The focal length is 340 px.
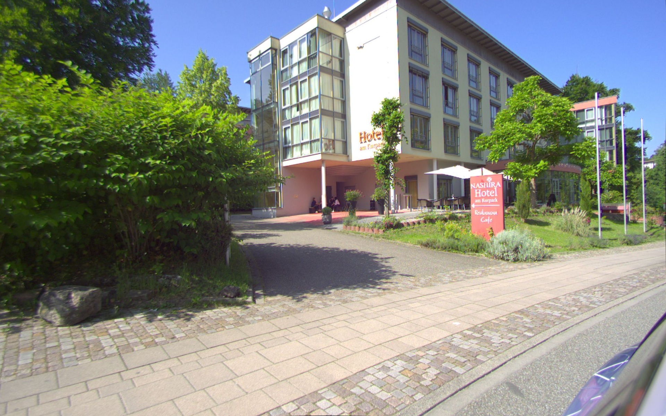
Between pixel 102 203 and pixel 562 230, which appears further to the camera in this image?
pixel 562 230

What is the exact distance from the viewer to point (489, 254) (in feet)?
34.3

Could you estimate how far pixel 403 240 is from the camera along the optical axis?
41.0ft

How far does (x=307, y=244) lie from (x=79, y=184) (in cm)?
714

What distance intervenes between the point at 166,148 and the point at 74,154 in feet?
3.80

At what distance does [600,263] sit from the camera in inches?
360

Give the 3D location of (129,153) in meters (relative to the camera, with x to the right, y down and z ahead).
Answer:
(-3.09, -0.75, 5.34)

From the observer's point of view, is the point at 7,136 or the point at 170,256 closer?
the point at 7,136

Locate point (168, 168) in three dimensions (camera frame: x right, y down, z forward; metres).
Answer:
(-2.24, -0.48, 4.81)

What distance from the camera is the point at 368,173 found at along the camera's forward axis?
96.1 feet

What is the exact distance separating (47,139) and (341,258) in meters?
6.52

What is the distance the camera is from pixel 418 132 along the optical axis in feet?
76.5

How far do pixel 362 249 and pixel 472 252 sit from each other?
3.46 meters

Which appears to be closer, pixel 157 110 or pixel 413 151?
pixel 157 110

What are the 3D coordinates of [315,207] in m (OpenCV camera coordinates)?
(-1.10, 0.30, 28.09)

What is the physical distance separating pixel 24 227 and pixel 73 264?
33.3 inches

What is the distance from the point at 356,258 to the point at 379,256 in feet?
2.51

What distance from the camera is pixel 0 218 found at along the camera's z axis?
193 inches

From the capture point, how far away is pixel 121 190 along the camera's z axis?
16.5 feet

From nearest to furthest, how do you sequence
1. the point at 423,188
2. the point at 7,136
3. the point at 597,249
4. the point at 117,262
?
1. the point at 7,136
2. the point at 117,262
3. the point at 597,249
4. the point at 423,188

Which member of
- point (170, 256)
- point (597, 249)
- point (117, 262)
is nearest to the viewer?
point (117, 262)

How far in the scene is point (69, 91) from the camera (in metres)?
4.21

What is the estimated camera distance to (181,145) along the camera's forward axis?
16.9 ft
